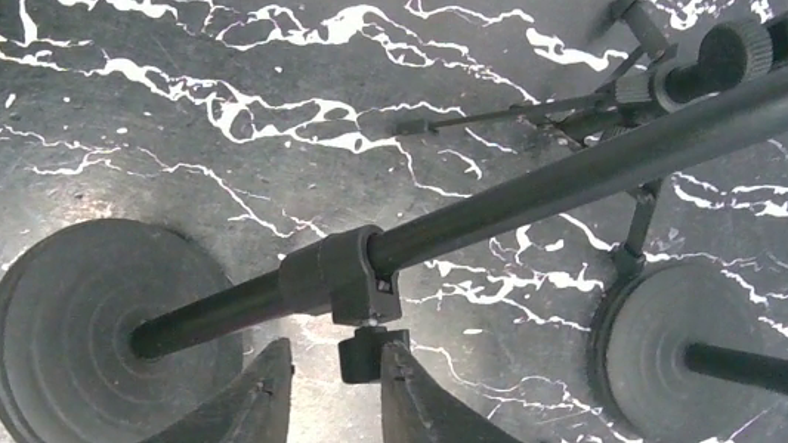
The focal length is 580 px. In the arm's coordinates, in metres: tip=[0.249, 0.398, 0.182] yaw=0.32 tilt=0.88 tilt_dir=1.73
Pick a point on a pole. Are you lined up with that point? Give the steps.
Pole: pixel (781, 375)
Going straight down, the gripper lands at: (325, 347)
Error right in the picture ≈ 0.225 m
Error up in the picture ≈ -0.026 m
Picture right, in the arm's axes = (cos(yaw), sin(yaw)) = (cos(0.32), sin(0.32)) = (0.949, 0.315)
Picture up, in the arm's axes = (-sin(yaw), cos(yaw)) = (-0.315, 0.949)
Move = error right × picture right + error up × picture up = 0.225 × (0.949, 0.315) + (-0.026) × (-0.315, 0.949) = (0.222, 0.046) m
Target = tip + move = (0.249, 0.398) + (0.222, 0.046) = (0.471, 0.444) m
Distance to move = √(0.222² + 0.046²) = 0.227 m
Lined up (within 0.02 m)? 0.227 ≥ 0.02, so no
